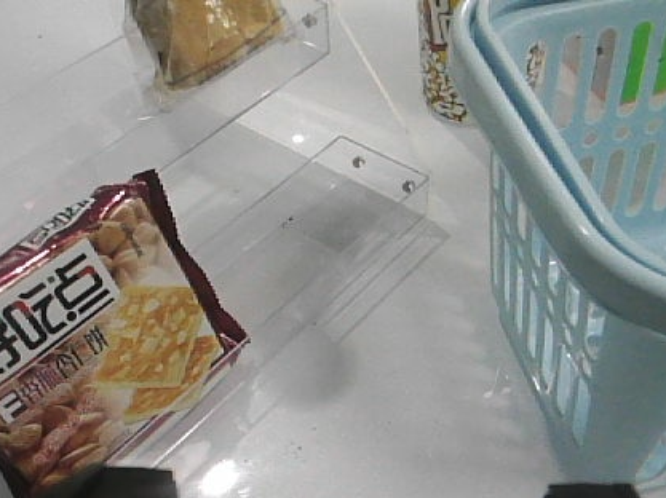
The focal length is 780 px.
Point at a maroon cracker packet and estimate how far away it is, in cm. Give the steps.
Pixel: (91, 334)
Edge pixels: (10, 251), (129, 442)
Size in pixels = sqrt((129 - 10)**2 + (442 - 251)**2) = 225 px
Physical size ~ 11.1 cm
Depth = focal length * physical size / size in pixels = 780 * 11.1 / 225 = 38.5 cm
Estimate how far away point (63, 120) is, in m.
0.637
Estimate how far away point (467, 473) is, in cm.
41.8
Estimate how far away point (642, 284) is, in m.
0.250
